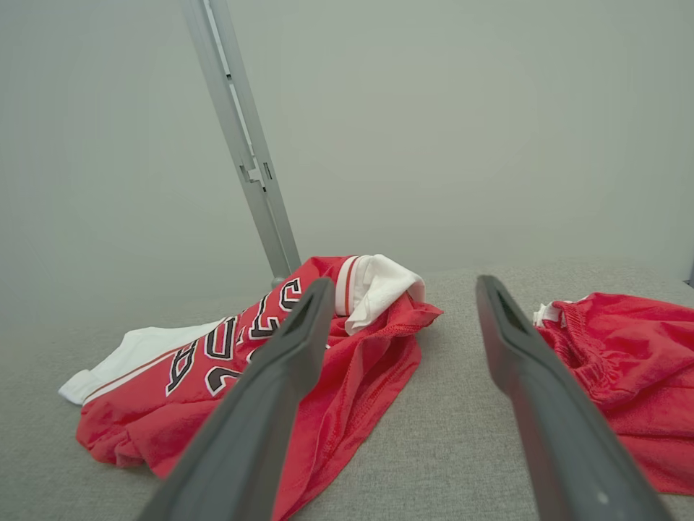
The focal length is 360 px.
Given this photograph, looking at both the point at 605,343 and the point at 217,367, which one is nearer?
the point at 605,343

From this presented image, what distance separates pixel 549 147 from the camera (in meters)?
0.680

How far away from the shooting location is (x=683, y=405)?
18.4 centimetres

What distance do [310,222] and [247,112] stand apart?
25.2 cm

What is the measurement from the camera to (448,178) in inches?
28.67

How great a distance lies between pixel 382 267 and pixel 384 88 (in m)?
0.496

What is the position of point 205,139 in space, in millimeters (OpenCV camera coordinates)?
(-288, -248, 759)

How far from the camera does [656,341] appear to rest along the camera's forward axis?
20.6cm

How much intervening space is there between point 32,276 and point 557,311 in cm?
115.7

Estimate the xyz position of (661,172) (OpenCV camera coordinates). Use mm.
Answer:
(675, -190, 674)

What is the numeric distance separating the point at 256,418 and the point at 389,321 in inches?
8.81

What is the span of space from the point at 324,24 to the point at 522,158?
1.507 ft

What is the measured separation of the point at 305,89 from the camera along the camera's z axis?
691 mm

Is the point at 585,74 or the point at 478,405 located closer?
the point at 478,405

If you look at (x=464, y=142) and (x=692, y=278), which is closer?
(x=464, y=142)

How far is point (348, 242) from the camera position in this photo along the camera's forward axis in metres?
0.815

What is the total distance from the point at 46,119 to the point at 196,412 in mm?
829

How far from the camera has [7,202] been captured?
86.1cm

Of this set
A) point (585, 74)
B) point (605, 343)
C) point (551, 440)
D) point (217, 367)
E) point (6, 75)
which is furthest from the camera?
point (6, 75)

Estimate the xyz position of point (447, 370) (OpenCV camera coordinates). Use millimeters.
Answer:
(85, 95, 296)

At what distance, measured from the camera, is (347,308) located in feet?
1.091

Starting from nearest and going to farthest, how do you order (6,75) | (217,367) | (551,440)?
(551,440) → (217,367) → (6,75)

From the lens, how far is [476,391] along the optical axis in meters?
0.269
